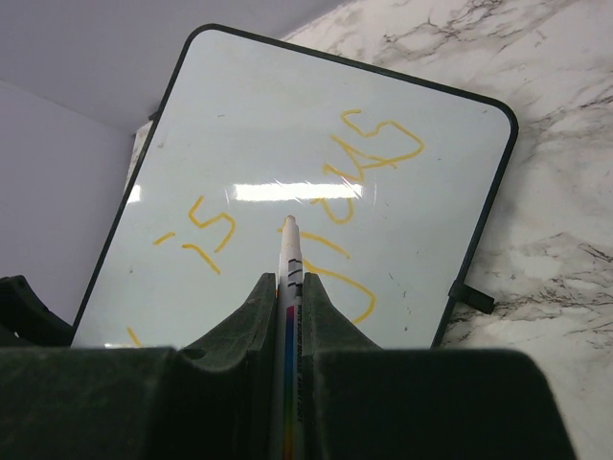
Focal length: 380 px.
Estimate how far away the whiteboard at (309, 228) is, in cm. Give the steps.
Physical size ≈ 30.3 cm
Opposite edges: (131, 181), (466, 271)
Size in the image = √((466 − 131)² + (271 − 181)²) = 347 px
Depth = focal length × physical size ÷ size in the image = 380 × 30.3 ÷ 347 = 33.2 cm
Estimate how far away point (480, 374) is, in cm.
3.6
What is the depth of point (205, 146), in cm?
34.0
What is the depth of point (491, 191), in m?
0.284
